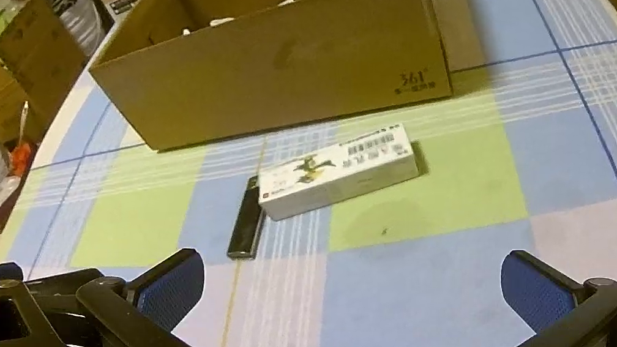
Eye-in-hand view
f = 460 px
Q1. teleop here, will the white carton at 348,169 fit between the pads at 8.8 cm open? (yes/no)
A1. yes

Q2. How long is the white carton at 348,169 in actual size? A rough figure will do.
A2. 13 cm

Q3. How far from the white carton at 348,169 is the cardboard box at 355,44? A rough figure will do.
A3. 10 cm

